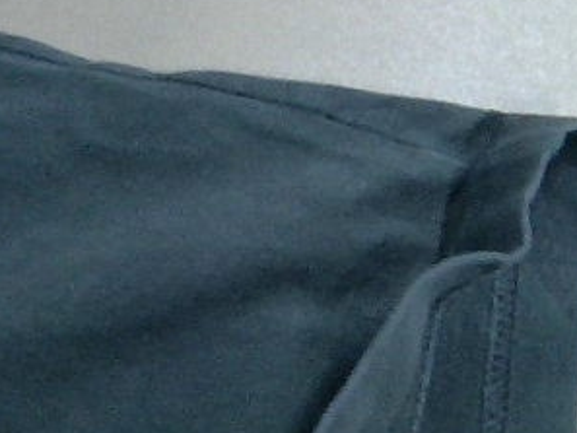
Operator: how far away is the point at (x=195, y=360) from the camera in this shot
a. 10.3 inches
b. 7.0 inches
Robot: b
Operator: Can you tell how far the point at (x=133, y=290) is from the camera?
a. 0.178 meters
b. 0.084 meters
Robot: a
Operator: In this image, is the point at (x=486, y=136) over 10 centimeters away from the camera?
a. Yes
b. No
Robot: a
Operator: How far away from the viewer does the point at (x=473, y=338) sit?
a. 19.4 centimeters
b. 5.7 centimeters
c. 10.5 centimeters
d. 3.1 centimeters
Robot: a
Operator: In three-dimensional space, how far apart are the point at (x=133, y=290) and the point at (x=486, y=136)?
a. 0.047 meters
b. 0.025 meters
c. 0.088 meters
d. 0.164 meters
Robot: c
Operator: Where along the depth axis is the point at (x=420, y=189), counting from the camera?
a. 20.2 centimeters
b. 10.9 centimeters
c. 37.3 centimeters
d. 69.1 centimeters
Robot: a
